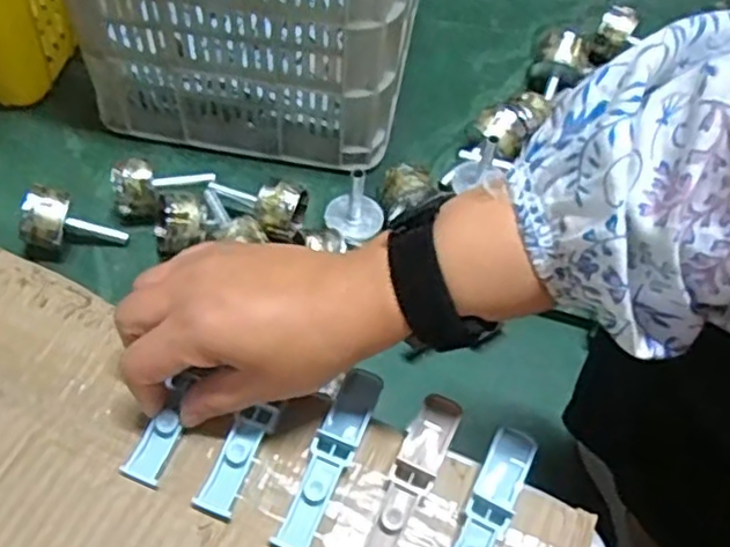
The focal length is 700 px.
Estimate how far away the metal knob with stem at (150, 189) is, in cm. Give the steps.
Opposite edges: (118, 163), (213, 182)
True span ≈ 10.6 cm
Span in pixels = √((213 − 118)² + (182 − 163)²) = 97 px
Depth = focal length × true span ÷ span in pixels = 700 × 10.6 ÷ 97 = 76.5 cm
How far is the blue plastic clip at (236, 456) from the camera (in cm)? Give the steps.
Opposite edges: (266, 405), (212, 516)
True span ≈ 6.1 cm
Span in pixels = √((266 − 212)² + (516 − 405)²) = 123 px
Depth = focal length × true span ÷ span in pixels = 700 × 6.1 ÷ 123 = 34.7 cm
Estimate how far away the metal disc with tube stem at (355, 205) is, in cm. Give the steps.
Opposite edges: (365, 174), (324, 223)
True span ≈ 6.6 cm
Span in pixels = √((365 − 324)² + (223 − 174)²) = 64 px
Depth = focal length × true span ÷ span in pixels = 700 × 6.6 ÷ 64 = 72.2 cm
